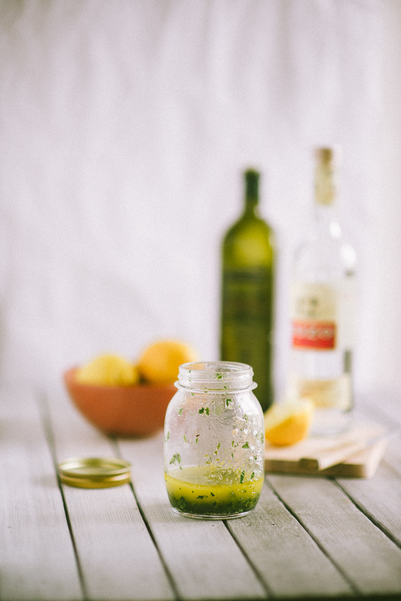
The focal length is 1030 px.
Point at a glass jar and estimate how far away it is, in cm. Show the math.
Pixel: (215, 442)
Endpoints: (212, 518), (216, 361)
Span in the image = √((216 − 212)² + (518 − 361)²) = 157 px
Real span ≈ 14.0 cm
Depth = focal length × real span ÷ span in the image = 1030 × 14.0 ÷ 157 = 91.8 cm
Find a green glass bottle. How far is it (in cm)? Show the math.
Pixel: (249, 293)
Endpoints: (248, 170), (264, 410)
Span in the image = √((264 − 248)² + (410 − 170)²) = 241 px
Real span ≈ 28.6 cm
Depth = focal length × real span ÷ span in the image = 1030 × 28.6 ÷ 241 = 122.2 cm
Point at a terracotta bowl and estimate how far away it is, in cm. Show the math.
Pixel: (121, 405)
Endpoints: (70, 395), (164, 413)
Span in the image = √((164 − 70)² + (413 − 395)²) = 96 px
Real span ≈ 10.5 cm
Depth = focal length × real span ÷ span in the image = 1030 × 10.5 ÷ 96 = 112.7 cm
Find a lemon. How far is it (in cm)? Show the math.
Pixel: (108, 372)
Endpoints: (77, 372), (137, 372)
Span in the image = 137 − 77 = 60 px
Real span ≈ 6.7 cm
Depth = focal length × real span ÷ span in the image = 1030 × 6.7 ÷ 60 = 115.0 cm
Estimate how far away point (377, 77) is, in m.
1.488
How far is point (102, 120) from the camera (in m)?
1.417
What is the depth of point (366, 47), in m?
1.477
